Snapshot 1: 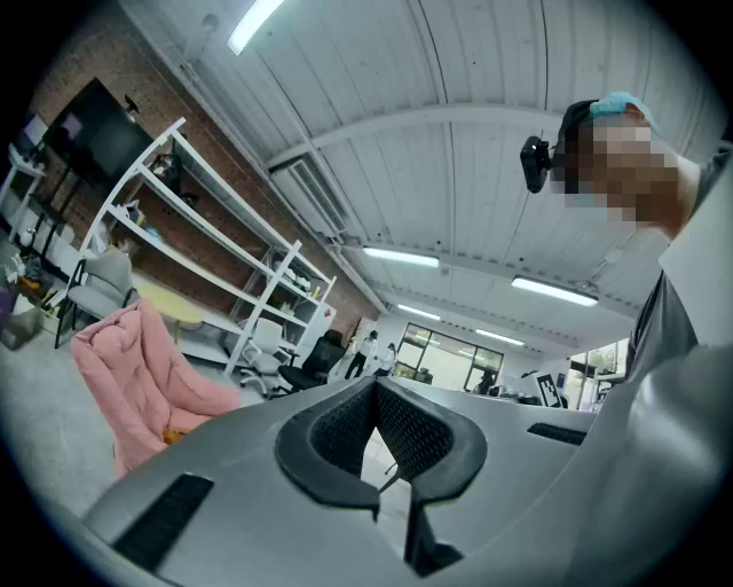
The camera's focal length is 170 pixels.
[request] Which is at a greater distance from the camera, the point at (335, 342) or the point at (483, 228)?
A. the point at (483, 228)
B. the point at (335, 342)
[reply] B. the point at (335, 342)
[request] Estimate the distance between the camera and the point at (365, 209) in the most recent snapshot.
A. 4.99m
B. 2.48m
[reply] B. 2.48m
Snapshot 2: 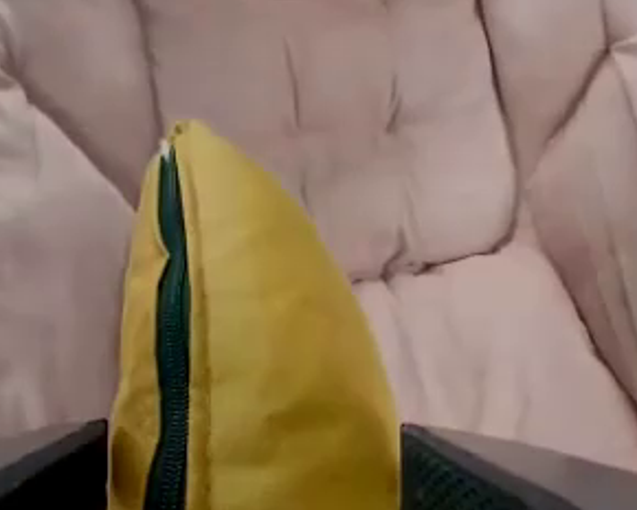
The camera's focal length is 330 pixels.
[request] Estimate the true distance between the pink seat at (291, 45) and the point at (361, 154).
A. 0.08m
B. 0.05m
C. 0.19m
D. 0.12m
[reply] D. 0.12m
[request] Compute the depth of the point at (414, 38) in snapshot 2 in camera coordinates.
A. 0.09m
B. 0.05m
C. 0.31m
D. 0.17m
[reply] C. 0.31m
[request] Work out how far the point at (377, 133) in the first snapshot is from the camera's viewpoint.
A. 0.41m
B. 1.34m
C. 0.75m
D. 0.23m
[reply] B. 1.34m
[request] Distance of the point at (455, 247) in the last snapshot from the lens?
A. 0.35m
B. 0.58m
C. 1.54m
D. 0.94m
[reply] A. 0.35m
